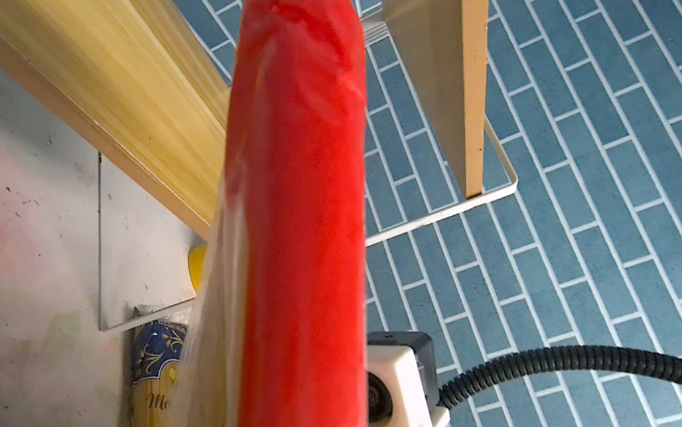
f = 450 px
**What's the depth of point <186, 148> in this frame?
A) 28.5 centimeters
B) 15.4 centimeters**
A) 28.5 centimeters

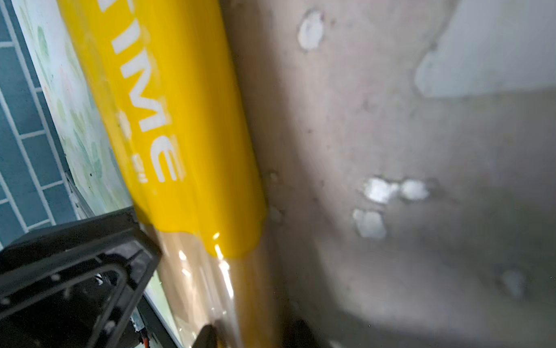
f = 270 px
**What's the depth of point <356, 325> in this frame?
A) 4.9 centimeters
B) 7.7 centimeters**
B) 7.7 centimeters

